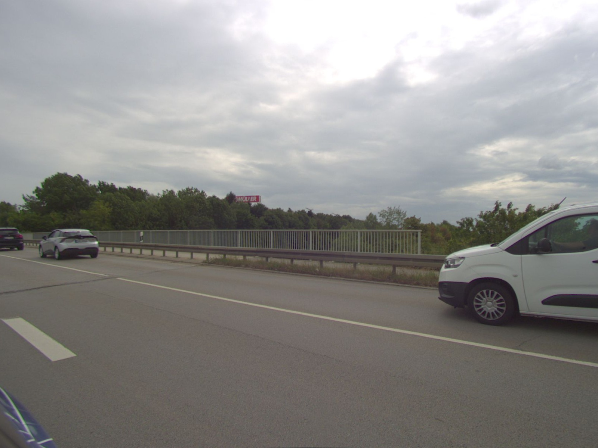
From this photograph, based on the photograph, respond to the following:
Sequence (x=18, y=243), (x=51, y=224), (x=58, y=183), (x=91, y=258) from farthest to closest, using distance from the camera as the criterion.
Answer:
(x=58, y=183)
(x=51, y=224)
(x=18, y=243)
(x=91, y=258)

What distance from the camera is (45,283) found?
10.5 m

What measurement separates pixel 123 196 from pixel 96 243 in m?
52.2

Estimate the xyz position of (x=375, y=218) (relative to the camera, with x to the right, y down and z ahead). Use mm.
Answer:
(9140, -683, 44060)

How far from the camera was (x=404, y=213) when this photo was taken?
4476cm

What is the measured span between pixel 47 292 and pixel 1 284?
2748 mm

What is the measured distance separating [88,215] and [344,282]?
6172cm

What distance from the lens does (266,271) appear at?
1263 cm

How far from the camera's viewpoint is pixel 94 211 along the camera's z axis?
200ft

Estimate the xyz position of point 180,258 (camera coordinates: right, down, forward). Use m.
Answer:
(-5.47, 1.56, 17.45)

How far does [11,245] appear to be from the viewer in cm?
2784

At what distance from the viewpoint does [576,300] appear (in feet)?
15.9

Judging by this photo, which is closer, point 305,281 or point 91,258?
point 305,281

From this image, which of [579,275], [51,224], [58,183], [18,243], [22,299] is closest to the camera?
[579,275]

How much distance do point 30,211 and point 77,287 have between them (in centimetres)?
7204

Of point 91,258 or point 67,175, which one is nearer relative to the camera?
point 91,258

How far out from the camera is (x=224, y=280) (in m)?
10.5

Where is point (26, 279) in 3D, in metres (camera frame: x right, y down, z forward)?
(-8.09, 1.62, 11.38)

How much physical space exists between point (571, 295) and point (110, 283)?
1045cm

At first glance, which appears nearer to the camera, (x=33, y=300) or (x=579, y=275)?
(x=579, y=275)

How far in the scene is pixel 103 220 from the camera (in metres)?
61.8

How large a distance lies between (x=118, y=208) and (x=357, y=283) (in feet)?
228

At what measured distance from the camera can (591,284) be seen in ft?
15.5
